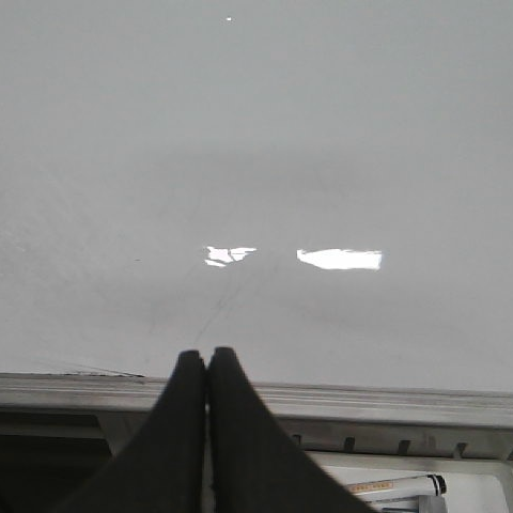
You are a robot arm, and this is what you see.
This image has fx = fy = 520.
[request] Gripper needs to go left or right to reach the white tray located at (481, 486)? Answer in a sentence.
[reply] To center on the white tray located at (481, 486), the arm must translate right.
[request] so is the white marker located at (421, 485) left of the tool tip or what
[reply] No
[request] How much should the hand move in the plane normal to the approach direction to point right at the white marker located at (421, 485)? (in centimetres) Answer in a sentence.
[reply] The sideways and vertical offset from the gripper's axis to the white marker located at (421, 485) is 16.5cm to the right and 23.8cm down.
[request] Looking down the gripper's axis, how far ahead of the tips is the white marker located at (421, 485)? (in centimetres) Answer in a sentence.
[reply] The remaining forward travel before the fingers are even with the white marker located at (421, 485) is 20.8cm.
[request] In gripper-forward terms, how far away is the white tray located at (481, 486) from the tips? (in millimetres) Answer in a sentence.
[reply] Measured along the approach axis, the fingertips are short of the white tray located at (481, 486) by 206mm.
